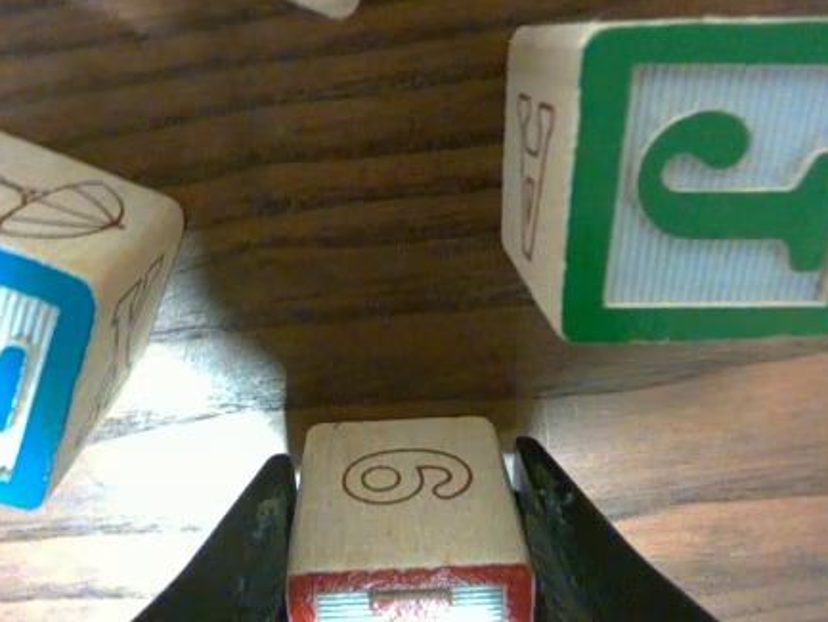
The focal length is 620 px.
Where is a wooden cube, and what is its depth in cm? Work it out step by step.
Location: (408, 538)
Edge pixels: (295, 519), (519, 519)
Apparent size = 519 − 295 = 224 px
True size ≈ 2.8 cm
Depth = focal length × true size / apparent size = 620 × 2.8 / 224 = 7.8 cm
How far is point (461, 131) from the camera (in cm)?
8.4
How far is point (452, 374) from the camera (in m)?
0.097
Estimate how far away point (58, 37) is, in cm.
7.9
